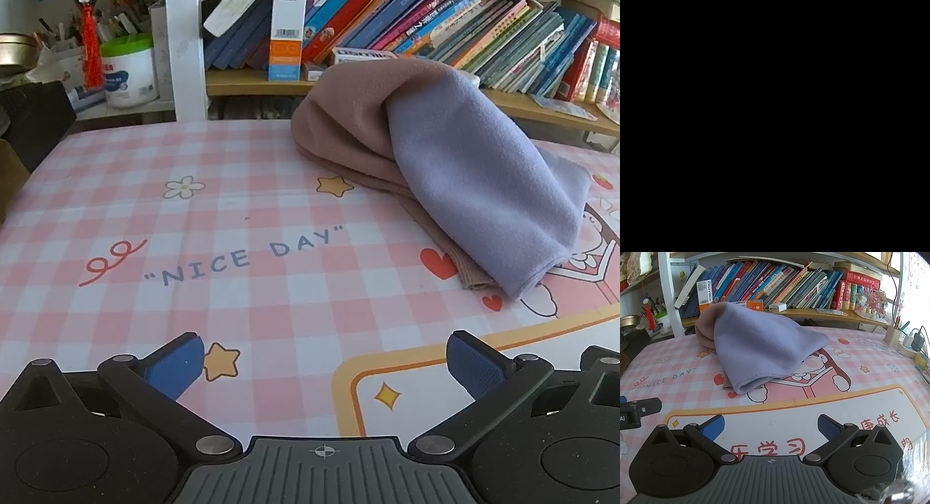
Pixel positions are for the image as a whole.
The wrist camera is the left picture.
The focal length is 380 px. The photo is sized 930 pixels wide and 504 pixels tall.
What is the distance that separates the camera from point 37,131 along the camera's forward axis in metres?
0.37

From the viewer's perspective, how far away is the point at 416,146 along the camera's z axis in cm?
29.6

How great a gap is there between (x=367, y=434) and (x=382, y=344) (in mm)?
61

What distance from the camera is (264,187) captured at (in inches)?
13.41

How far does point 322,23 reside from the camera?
45.2 cm

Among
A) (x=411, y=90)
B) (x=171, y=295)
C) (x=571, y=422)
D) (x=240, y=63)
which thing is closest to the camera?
(x=571, y=422)

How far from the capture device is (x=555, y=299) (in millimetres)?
252

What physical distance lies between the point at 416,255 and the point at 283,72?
0.31m

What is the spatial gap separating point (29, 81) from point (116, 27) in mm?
165

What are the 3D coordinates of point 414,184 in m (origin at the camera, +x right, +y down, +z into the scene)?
(0.085, -0.055, 0.295)

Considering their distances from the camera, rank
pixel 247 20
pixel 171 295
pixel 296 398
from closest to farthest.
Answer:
pixel 296 398 < pixel 171 295 < pixel 247 20

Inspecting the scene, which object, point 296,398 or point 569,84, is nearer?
point 296,398

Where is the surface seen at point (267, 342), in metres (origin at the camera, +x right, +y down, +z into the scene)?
(-0.026, 0.054, 0.221)

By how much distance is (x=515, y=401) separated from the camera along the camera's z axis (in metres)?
0.07

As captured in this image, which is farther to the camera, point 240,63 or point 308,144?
point 240,63

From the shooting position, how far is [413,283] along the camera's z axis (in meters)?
0.26

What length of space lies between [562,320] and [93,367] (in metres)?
0.33

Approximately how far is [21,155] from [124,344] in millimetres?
301

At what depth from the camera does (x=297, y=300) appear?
9.69 inches

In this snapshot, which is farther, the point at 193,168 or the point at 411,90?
the point at 193,168

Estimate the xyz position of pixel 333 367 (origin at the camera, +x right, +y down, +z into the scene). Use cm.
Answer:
(1.3, 6.7, 21.0)

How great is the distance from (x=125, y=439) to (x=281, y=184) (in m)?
0.30

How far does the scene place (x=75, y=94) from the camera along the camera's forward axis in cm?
48.3
